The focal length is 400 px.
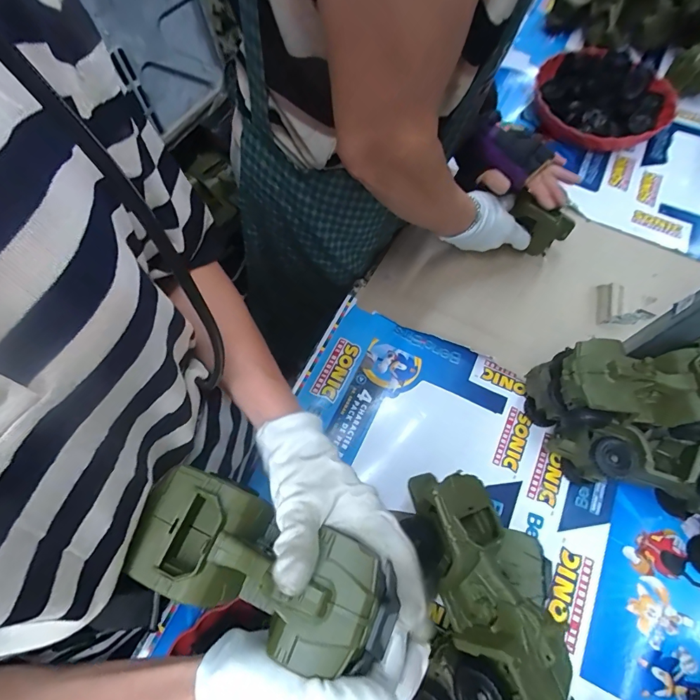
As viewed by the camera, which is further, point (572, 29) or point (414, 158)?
point (572, 29)

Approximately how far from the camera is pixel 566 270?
62.7 centimetres

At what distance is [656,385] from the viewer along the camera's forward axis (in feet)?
1.313

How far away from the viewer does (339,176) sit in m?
0.436

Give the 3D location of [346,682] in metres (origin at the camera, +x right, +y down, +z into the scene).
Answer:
(-0.002, 0.195, 0.235)

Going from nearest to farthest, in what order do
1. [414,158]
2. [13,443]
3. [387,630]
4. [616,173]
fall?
1. [13,443]
2. [387,630]
3. [414,158]
4. [616,173]

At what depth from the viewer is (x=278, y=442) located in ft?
1.013

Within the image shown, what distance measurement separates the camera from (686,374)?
0.398 meters

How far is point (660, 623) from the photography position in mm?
427

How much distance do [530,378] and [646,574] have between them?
0.245 meters

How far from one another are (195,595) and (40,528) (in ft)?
0.389

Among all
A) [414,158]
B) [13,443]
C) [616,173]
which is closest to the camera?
[13,443]

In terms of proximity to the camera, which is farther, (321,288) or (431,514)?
(321,288)

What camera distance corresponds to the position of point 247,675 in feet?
0.804

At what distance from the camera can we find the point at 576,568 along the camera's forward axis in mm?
450

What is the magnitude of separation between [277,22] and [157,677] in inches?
18.35

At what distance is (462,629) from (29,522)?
0.316 m

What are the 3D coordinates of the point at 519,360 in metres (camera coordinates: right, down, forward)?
(0.227, 0.014, 0.539)

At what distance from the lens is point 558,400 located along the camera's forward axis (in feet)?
1.461

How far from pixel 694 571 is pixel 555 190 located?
18.88 inches

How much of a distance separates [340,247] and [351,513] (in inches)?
13.85

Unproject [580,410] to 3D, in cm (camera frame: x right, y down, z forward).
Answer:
(23.4, 6.2, 40.6)
